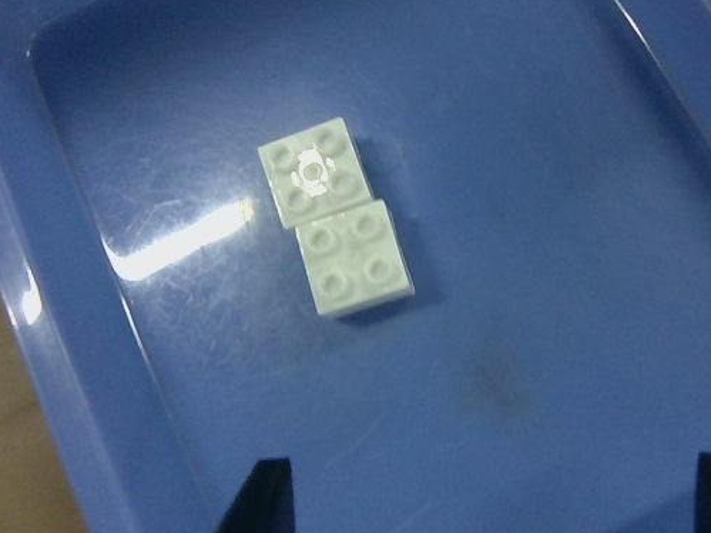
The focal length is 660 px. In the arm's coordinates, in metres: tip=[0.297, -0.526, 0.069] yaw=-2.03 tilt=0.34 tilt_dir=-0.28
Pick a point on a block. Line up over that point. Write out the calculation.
Block: pixel (351, 252)
Where the gripper would land: (491, 451)
Error right in the image ≈ -0.046 m
Error up in the image ≈ 0.066 m
Image right, in the arm's axes = (cos(yaw), sin(yaw)) = (cos(-2.03), sin(-2.03)) = (-0.443, -0.896)
Image up, in the arm's axes = (-sin(yaw), cos(yaw)) = (0.896, -0.443)
Move = error right × image right + error up × image up = -0.046 × (-0.443, -0.896) + 0.066 × (0.896, -0.443) = (0.080, 0.012) m
Target = tip + move = (0.297, -0.526) + (0.080, 0.012) = (0.377, -0.514) m
Length of the move = √(0.080² + 0.012²) = 0.081 m
Already lined up (within 0.02 m)? 0.081 ≥ 0.02, so no
